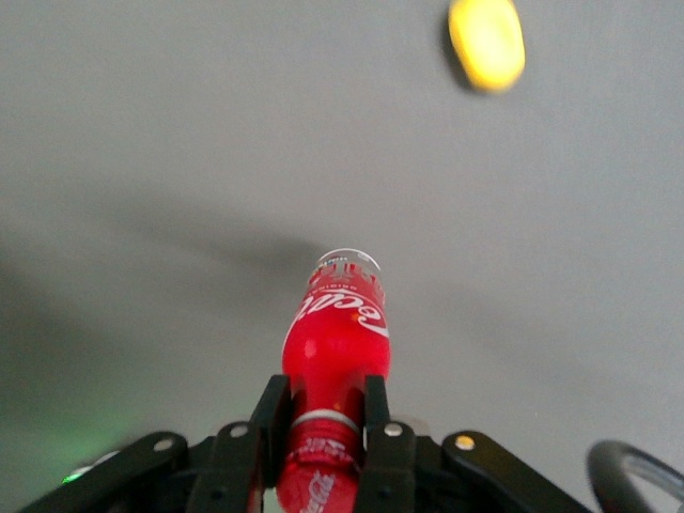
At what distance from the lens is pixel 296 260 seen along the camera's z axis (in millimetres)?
447

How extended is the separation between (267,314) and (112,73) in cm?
28.7

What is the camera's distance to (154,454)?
9.9 cm

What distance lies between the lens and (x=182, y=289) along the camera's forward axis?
46.3 cm

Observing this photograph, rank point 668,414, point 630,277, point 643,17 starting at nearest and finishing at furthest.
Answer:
1. point 643,17
2. point 630,277
3. point 668,414

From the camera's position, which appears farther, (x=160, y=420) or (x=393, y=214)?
(x=160, y=420)

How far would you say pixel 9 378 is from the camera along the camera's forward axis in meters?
0.504

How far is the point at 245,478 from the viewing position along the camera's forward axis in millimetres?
88

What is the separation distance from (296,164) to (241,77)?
95 mm

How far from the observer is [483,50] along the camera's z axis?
1.062 ft

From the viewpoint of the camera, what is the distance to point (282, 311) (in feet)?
1.526

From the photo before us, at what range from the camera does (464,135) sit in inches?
15.74

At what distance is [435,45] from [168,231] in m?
0.326

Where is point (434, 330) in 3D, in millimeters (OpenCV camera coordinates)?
(100, 84, 470)

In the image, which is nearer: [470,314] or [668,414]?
[470,314]

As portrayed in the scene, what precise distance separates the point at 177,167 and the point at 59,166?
12.5cm

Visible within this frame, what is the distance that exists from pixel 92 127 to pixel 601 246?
1.764 feet

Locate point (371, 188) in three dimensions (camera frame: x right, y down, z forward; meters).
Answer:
(0.025, -0.070, 0.420)

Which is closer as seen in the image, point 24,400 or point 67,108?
point 67,108

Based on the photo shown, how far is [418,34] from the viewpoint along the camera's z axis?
1.225 ft

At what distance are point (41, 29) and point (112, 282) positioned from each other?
25.5 centimetres

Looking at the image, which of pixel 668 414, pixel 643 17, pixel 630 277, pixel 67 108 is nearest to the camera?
pixel 643 17

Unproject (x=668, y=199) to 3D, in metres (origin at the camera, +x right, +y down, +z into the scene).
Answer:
(0.325, -0.058, 0.412)
